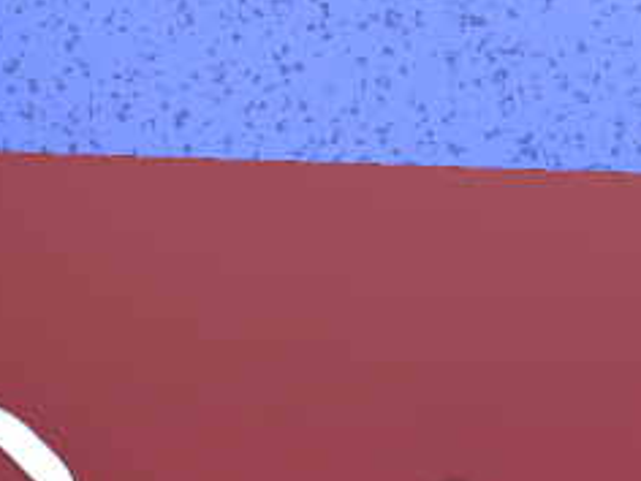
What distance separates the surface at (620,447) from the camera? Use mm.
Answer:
178 millimeters
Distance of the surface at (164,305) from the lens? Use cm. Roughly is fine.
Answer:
17 centimeters
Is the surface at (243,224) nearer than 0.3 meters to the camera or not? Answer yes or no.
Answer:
yes
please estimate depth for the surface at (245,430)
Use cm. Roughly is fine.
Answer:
18 centimeters
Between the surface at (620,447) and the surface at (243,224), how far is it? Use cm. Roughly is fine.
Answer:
8 centimeters
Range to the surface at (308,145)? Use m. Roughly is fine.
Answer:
0.16 meters
